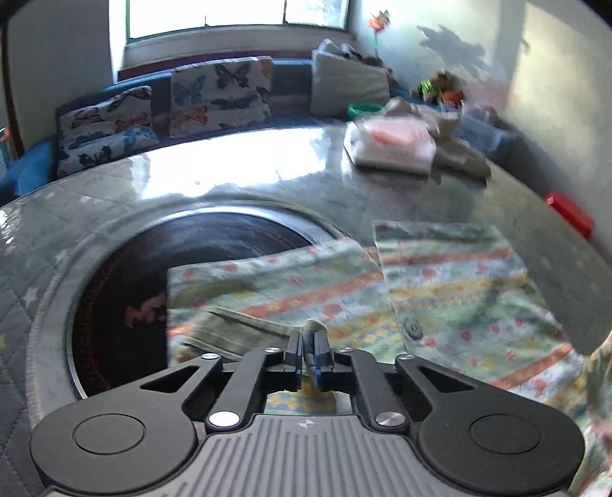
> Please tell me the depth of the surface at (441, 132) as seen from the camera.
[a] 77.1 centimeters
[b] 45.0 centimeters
b
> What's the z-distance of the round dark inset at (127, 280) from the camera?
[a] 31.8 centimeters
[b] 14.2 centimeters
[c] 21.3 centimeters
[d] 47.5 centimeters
c
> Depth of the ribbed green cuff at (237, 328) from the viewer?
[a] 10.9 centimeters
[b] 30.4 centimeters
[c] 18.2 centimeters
c
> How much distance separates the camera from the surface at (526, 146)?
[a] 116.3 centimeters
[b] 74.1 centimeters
a
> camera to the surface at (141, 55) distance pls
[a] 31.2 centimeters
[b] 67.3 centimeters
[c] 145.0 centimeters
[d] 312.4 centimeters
c
